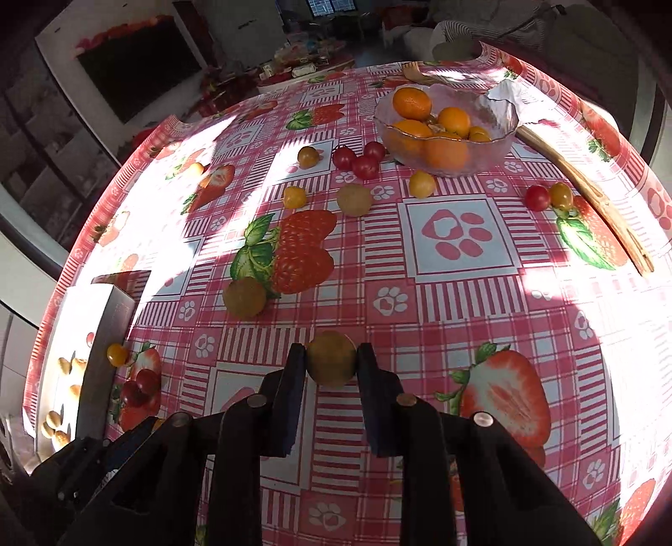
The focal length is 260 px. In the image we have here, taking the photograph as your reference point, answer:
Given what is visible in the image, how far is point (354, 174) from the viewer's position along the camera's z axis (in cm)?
20.1

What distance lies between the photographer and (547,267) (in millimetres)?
120

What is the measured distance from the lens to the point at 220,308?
17.5 cm

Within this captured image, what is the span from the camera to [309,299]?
158 mm

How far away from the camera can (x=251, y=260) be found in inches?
7.45

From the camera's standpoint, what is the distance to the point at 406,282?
145 millimetres

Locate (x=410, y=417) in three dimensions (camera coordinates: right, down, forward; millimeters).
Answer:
(24, 38, 66)

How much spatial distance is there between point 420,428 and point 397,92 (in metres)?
0.248

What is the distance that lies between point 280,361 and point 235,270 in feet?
0.275

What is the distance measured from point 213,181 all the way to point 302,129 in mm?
130

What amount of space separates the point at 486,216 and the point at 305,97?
0.385 metres

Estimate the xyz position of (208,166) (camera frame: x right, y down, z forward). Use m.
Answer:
(-0.176, -0.175, 0.318)

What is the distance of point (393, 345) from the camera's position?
5.10 inches

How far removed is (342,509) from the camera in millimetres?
92

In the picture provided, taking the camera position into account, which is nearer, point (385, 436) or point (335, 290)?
point (385, 436)

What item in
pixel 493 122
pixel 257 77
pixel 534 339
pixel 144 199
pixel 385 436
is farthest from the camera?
pixel 257 77

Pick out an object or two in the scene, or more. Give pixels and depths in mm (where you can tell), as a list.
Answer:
- checked tablecloth [458,294]: 132 mm
- yellow tomato [294,197]: 192 mm
- white box [107,319]: 176 mm
- glass bowl [496,139]

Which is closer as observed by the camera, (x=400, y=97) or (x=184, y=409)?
(x=184, y=409)
